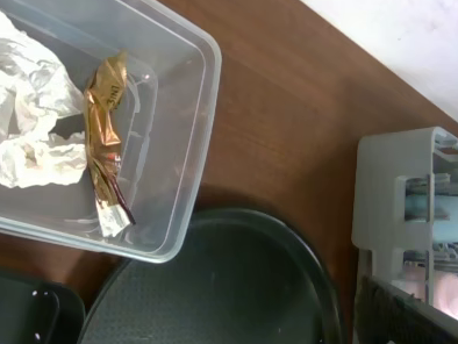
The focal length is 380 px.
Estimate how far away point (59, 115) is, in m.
0.328
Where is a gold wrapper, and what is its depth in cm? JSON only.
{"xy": [107, 86], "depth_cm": 32.9}
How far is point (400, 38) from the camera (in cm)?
57.9
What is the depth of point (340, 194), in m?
0.539
